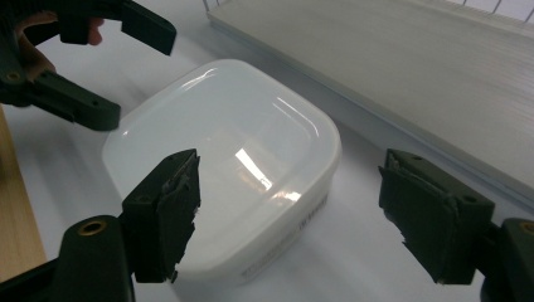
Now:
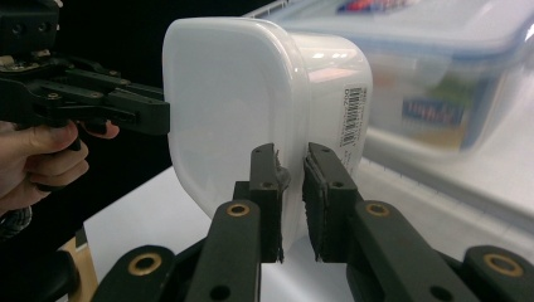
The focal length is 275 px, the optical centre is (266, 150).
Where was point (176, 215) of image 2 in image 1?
[114, 54]
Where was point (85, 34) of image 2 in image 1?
out of view
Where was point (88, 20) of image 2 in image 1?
out of view
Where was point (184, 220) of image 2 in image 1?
[124, 58]
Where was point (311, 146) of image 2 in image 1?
moved
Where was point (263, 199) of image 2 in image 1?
on the gripper
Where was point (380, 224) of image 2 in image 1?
on the gripper
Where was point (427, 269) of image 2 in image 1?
on the gripper
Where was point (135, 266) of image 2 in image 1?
on the gripper
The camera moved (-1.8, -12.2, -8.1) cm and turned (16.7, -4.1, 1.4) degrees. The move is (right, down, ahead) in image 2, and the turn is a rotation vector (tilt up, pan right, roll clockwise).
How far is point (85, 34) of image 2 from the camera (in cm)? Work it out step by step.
Same point in image 1: out of view, so can't triangulate
Depth ≈ 87.4 cm
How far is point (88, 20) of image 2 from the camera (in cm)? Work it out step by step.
Same point in image 1: out of view, so can't triangulate
Depth ≈ 86.7 cm
